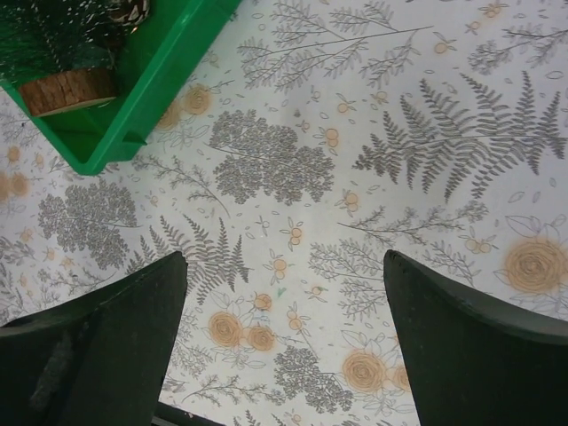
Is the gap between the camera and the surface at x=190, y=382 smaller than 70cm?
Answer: Yes.
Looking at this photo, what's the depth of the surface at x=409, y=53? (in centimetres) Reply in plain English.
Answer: I'd say 28.0cm.
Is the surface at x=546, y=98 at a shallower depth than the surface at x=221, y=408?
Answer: Yes.
